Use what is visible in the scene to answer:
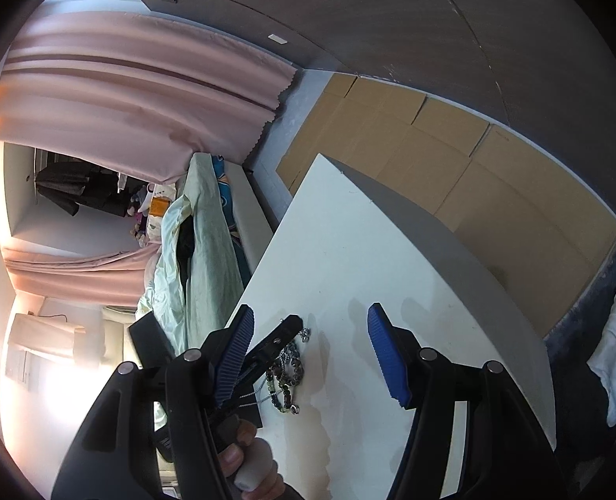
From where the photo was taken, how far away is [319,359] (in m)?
0.24

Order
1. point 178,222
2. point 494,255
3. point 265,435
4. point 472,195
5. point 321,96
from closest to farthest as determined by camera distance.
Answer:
point 265,435 < point 494,255 < point 472,195 < point 178,222 < point 321,96

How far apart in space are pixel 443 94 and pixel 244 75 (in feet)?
3.97

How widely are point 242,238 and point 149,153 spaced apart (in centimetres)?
99.9

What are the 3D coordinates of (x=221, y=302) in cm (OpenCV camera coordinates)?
(-23.4, 14.1, 61.3)

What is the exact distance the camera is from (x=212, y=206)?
97.9 cm

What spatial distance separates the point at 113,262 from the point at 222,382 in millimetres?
2315

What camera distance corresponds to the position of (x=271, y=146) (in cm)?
151.9

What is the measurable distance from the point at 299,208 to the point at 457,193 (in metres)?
0.48

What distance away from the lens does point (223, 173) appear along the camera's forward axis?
4.296 ft

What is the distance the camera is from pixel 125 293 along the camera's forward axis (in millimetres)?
1926

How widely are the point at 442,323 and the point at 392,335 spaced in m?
0.08

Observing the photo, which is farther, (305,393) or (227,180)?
(227,180)

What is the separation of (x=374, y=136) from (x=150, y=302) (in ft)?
5.43

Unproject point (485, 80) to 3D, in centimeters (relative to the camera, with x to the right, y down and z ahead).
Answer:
(38.7, -36.9, 31.6)

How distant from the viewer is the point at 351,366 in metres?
0.20

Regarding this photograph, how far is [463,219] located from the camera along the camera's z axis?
523mm

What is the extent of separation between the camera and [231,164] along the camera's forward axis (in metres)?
1.55

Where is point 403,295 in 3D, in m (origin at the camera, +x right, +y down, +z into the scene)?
(0.072, 0.034, 0.171)

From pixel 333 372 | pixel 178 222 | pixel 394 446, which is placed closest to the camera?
pixel 394 446

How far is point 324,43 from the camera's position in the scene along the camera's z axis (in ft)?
2.28

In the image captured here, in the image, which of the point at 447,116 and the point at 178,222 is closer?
the point at 447,116

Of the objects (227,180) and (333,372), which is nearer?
(333,372)
